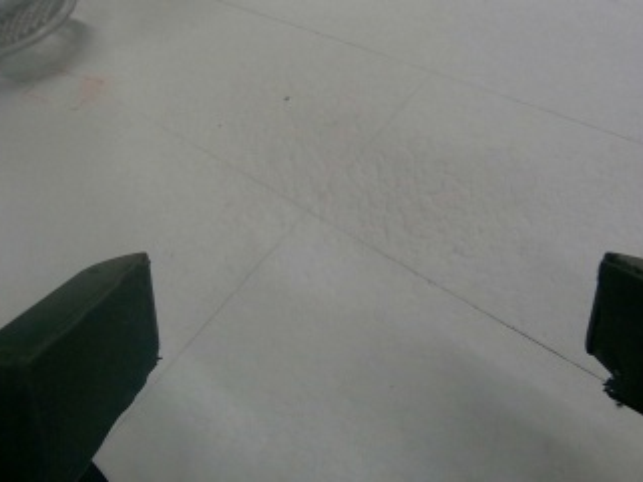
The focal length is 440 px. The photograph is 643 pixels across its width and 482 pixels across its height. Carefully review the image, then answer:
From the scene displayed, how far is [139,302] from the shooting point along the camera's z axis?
8.2 centimetres

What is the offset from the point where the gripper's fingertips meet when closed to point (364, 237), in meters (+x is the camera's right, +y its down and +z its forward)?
(0.005, -0.008, 0.050)

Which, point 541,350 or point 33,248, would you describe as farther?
point 33,248

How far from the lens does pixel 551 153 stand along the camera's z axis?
0.168 m

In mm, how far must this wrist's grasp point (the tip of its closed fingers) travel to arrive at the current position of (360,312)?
39

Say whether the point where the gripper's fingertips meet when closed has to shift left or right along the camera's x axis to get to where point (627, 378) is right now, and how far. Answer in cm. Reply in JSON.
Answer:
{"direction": "right", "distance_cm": 4.5}

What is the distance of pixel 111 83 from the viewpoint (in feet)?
0.781

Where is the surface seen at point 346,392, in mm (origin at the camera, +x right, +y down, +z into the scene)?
(8, 47, 134)

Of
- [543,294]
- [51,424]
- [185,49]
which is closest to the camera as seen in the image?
[51,424]

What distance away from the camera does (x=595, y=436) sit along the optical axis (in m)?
0.117

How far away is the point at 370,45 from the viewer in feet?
0.724

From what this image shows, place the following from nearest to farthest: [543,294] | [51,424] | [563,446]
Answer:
[51,424], [563,446], [543,294]

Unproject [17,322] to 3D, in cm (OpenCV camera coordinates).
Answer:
(-4.4, 1.2, 6.4)

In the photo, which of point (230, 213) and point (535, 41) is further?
point (535, 41)

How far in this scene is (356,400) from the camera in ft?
0.434

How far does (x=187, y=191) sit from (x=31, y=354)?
0.452ft

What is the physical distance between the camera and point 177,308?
15.9 centimetres

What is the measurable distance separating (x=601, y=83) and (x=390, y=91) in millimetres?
90

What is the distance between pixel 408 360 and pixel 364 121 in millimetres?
107

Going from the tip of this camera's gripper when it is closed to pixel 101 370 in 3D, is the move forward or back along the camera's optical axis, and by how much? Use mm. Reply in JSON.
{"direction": "back", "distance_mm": 42}

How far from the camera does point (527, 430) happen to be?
0.395 ft

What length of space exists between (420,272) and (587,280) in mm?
54

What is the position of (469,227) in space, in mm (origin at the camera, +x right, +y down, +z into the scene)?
(54, -5, 157)

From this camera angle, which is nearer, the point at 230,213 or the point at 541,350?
the point at 541,350

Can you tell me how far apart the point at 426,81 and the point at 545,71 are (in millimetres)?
52

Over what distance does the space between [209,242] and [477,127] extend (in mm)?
119

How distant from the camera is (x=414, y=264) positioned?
0.502 ft
